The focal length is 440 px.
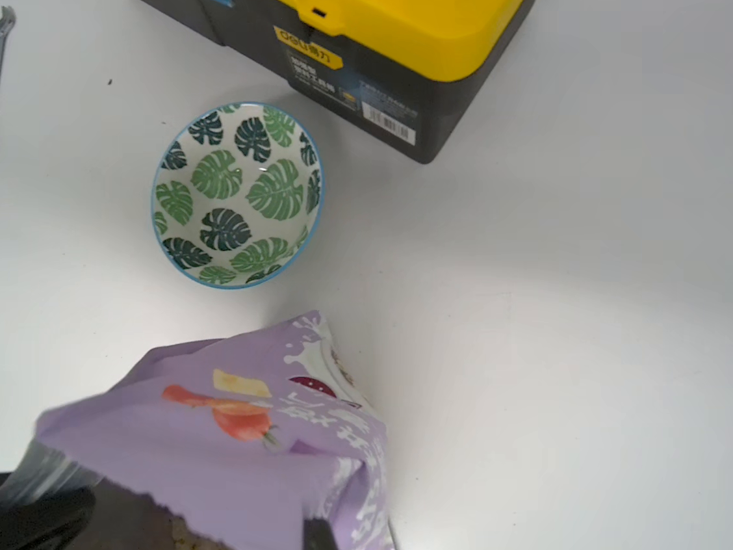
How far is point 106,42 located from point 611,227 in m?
0.440

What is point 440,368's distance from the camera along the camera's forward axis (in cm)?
31.2

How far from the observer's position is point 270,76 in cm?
36.1

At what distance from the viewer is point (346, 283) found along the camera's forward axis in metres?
0.326

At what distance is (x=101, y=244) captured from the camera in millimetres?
342

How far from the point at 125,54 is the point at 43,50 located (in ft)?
0.296

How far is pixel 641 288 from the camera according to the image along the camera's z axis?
316mm

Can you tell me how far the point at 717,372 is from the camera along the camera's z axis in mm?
305

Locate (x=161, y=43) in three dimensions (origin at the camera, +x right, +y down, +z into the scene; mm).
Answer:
(-186, -193, 375)

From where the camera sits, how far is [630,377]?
306 millimetres

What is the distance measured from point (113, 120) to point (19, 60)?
130 millimetres

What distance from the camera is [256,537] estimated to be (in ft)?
0.271

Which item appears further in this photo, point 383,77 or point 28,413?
point 28,413

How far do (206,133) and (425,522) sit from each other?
0.292m

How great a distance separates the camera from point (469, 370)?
1.020 ft

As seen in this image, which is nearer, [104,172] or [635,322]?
[635,322]

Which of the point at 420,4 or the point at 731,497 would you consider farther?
the point at 731,497

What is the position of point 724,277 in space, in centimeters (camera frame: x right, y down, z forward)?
(22.1, 0.3, 31.6)

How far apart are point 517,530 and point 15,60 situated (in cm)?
56.2

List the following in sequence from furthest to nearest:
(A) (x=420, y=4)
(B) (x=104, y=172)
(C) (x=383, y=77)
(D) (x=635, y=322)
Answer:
(B) (x=104, y=172), (D) (x=635, y=322), (C) (x=383, y=77), (A) (x=420, y=4)

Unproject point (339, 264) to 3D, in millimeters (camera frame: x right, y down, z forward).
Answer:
(-23, -7, 329)

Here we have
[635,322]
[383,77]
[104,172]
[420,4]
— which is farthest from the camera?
[104,172]

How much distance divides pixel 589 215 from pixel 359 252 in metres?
0.157
